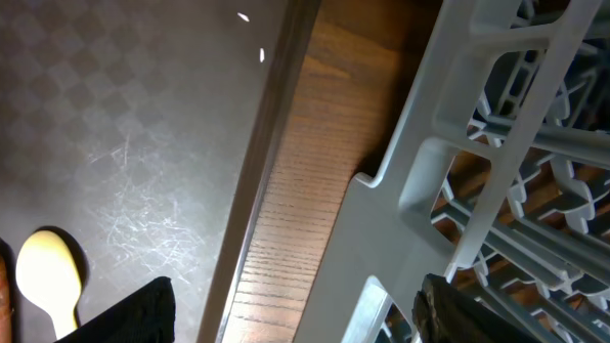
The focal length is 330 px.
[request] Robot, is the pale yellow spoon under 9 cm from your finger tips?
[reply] no
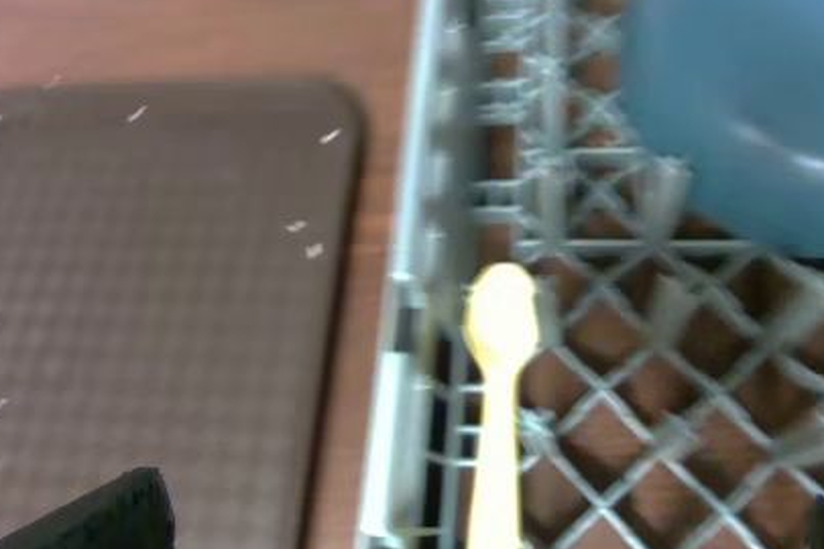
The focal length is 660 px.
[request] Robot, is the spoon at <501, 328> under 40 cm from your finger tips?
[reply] yes
